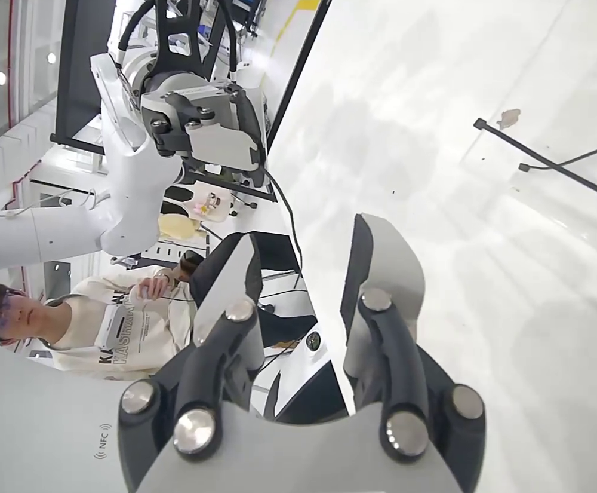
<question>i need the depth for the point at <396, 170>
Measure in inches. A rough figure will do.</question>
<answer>10 inches</answer>
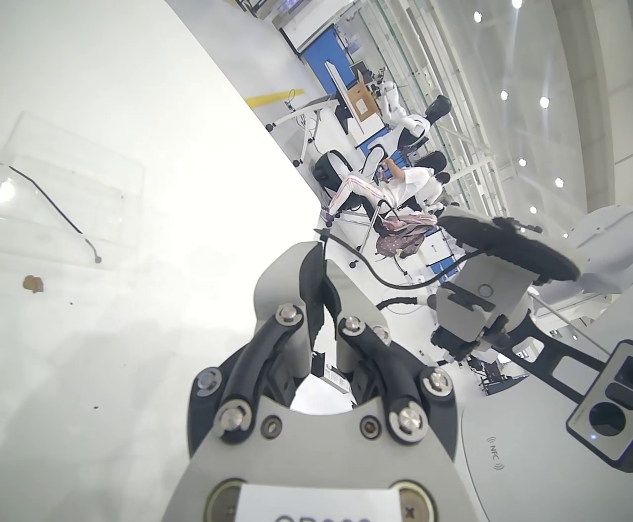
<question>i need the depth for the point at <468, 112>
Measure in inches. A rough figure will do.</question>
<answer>192 inches</answer>
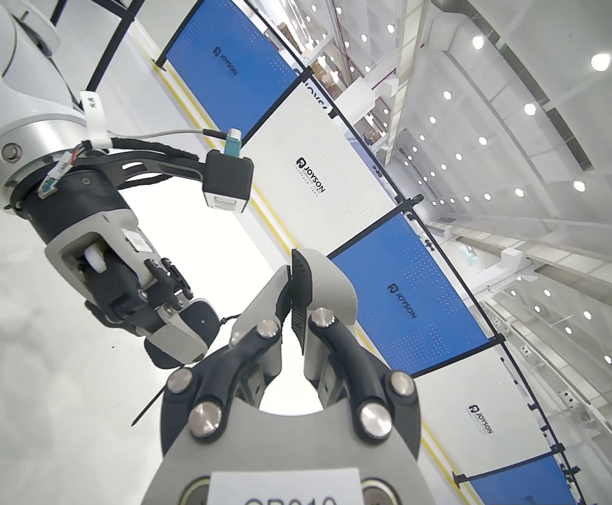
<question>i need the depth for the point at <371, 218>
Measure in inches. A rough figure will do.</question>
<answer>65 inches</answer>
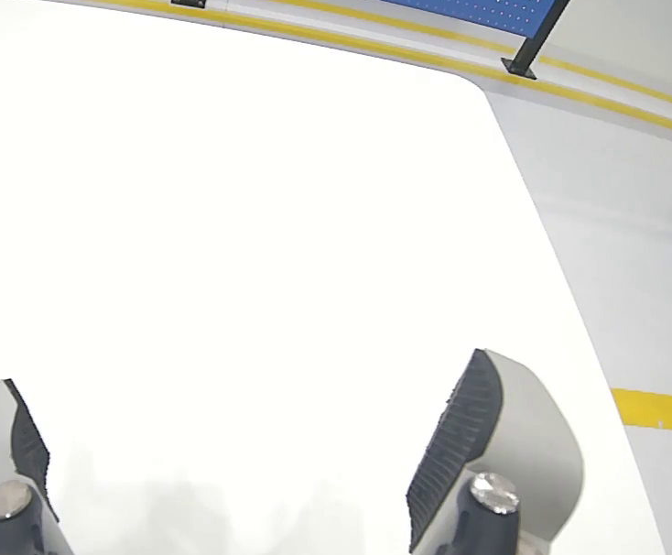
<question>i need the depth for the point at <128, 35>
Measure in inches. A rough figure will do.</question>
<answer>15 inches</answer>
